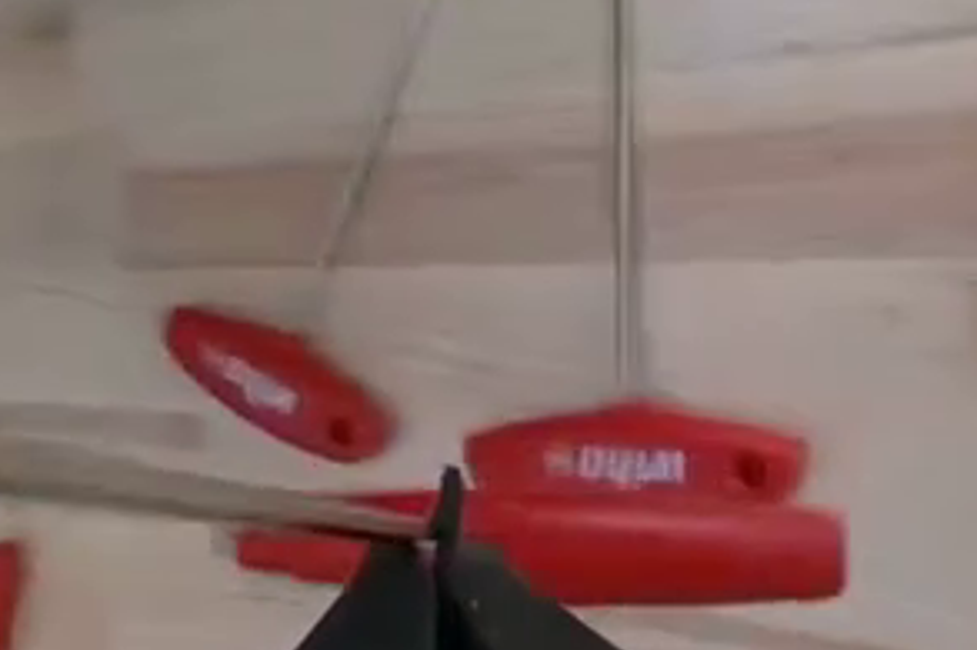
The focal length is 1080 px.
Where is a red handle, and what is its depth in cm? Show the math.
Pixel: (255, 365)
Edges: (257, 424), (300, 337)
Span in the image = sqrt((300 - 257)**2 + (424 - 337)**2) = 97 px
True span ~ 2.7 cm
Depth = focal length * true span / span in the image = 1080 * 2.7 / 97 = 30.1 cm
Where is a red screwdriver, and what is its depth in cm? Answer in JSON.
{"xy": [638, 445], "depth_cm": 24.5}
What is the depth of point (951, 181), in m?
0.216
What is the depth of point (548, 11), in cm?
25.9
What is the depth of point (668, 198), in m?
0.247
